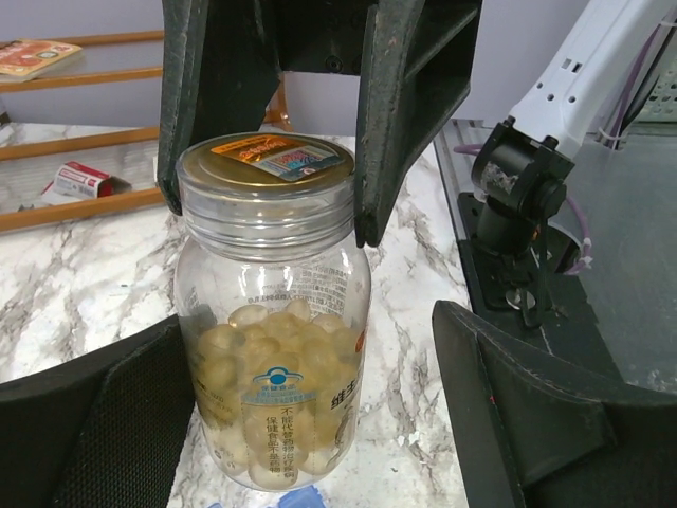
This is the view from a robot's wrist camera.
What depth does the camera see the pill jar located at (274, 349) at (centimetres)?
9.2 cm

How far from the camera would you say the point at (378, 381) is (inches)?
14.7 in

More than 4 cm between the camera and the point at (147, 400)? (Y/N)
Y

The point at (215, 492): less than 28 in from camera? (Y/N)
Y

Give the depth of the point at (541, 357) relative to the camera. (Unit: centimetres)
9.3 cm

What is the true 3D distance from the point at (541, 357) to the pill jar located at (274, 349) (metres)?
0.060 m

